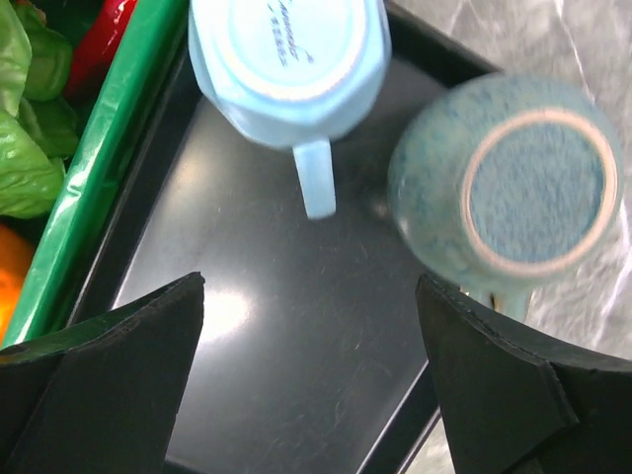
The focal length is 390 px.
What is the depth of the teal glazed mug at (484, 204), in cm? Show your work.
Physical span: about 9.9 cm
Endpoints: (425, 264), (589, 101)
Span in pixels = sqrt((589 - 425)^2 + (264 - 101)^2) = 231 px
Distance = focal length * physical span / span in pixels = 390 * 9.9 / 231 = 16.7 cm
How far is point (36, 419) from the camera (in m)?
0.063
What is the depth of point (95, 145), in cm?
16.4
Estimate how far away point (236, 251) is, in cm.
24.5
